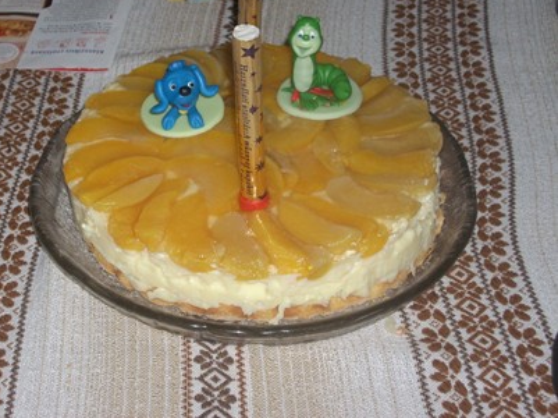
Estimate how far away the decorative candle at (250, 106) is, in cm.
80.3
